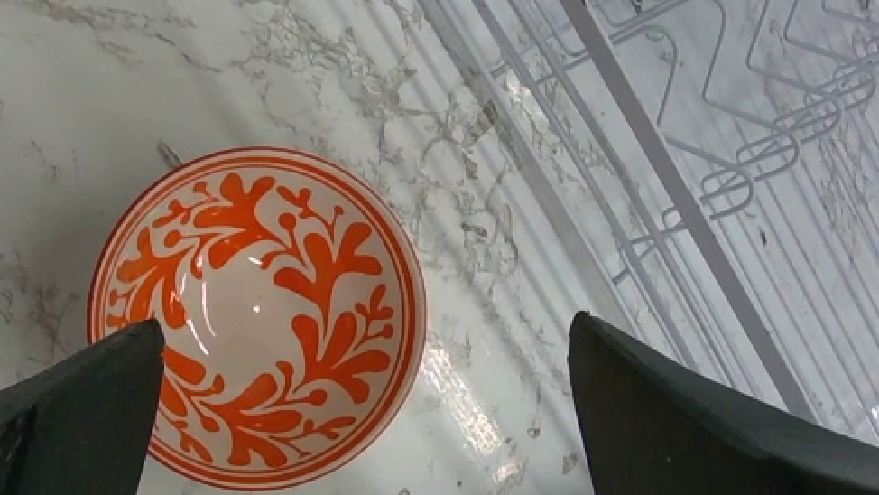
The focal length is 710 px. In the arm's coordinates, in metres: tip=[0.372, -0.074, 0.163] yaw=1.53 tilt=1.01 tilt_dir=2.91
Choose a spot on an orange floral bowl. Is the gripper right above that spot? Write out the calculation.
Orange floral bowl: pixel (275, 270)
Spot straight below the gripper: (265, 327)
Offset right in the image ≈ 0.003 m
Offset up in the image ≈ 0.023 m
Image right, in the arm's axes = (cos(yaw), sin(yaw)) = (cos(1.53), sin(1.53)) = (0.041, 0.999)
Image up, in the arm's axes = (-sin(yaw), cos(yaw)) = (-0.999, 0.041)
Move = offset right × image right + offset up × image up = 0.003 × (0.041, 0.999) + 0.023 × (-0.999, 0.041) = (-0.023, 0.004) m
Target = tip + move = (0.372, -0.074) + (-0.023, 0.004) = (0.349, -0.070) m
Length of the move = √((-0.023)² + 0.004²) = 0.023 m
Lined up (within 0.02 m)? 0.023 ≥ 0.02, so no
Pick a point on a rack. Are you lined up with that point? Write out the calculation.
Rack: pixel (688, 4)
Spot straight below the gripper: (265, 327)
Offset right in the image ≈ 0.230 m
Offset up in the image ≈ 0.173 m
Image right, in the arm's axes = (cos(yaw), sin(yaw)) = (cos(1.53), sin(1.53)) = (0.041, 0.999)
Image up, in the arm's axes = (-sin(yaw), cos(yaw)) = (-0.999, 0.041)
Move = offset right × image right + offset up × image up = 0.230 × (0.041, 0.999) + 0.173 × (-0.999, 0.041) = (-0.163, 0.237) m
Target = tip + move = (0.372, -0.074) + (-0.163, 0.237) = (0.209, 0.163) m
Length of the move = √((-0.163)² + 0.237²) = 0.288 m
Lined up (within 0.02 m)? 0.288 ≥ 0.02, so no
